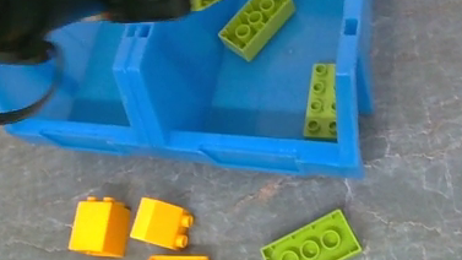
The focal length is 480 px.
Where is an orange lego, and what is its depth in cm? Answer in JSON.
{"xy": [161, 225], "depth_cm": 36.4}
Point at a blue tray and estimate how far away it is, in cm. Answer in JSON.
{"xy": [158, 90], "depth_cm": 34.5}
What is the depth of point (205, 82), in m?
0.408
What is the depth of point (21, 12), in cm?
15.1
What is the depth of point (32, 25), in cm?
15.9
